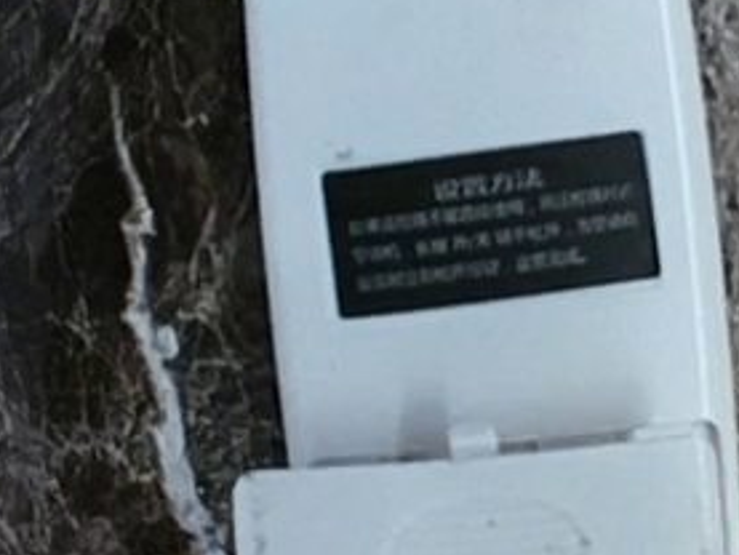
distance camera to the spot at pixel 622,457:
0.09m.
farther object (the spot at pixel 121,14 | the spot at pixel 302,57):
The spot at pixel 121,14.
the spot at pixel 598,126 range from camera:
0.10m.
